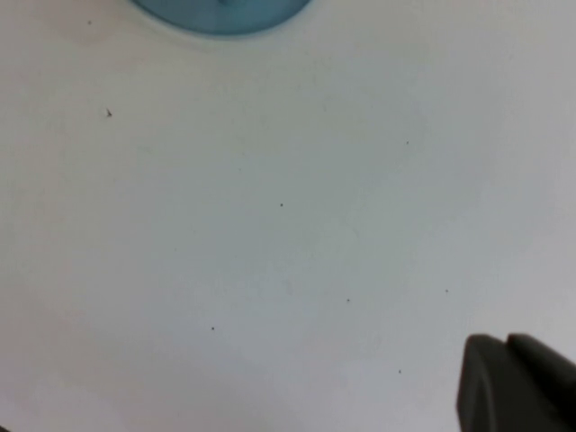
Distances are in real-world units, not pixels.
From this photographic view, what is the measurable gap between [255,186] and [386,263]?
114 mm

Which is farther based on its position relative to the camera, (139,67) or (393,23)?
(393,23)

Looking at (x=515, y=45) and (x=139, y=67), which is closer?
(x=139, y=67)

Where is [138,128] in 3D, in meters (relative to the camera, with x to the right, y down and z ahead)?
(-0.107, -0.072, 0.394)

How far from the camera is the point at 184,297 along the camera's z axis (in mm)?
372

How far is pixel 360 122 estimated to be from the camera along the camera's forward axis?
434 mm

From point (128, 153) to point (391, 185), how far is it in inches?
7.84

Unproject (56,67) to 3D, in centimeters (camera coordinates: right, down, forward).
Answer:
(-16.4, -11.4, 39.3)

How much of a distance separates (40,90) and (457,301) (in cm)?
33.9

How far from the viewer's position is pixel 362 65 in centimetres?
44.7

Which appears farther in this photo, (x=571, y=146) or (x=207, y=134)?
(x=571, y=146)

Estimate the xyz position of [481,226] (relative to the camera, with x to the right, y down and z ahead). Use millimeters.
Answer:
(154, -1, 434)

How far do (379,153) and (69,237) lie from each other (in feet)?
0.774

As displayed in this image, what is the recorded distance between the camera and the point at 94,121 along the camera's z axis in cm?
38.9

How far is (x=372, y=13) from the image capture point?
0.461 m

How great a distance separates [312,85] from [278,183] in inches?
3.47

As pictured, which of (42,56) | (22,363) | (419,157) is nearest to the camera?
(22,363)

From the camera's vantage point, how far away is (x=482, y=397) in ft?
0.336

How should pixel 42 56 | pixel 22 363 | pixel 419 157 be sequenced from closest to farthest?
pixel 22 363
pixel 42 56
pixel 419 157

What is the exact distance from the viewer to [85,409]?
1.128ft

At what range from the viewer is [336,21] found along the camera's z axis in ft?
1.482

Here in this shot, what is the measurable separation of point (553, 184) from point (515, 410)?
422 millimetres

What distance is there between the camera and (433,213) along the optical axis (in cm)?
42.8
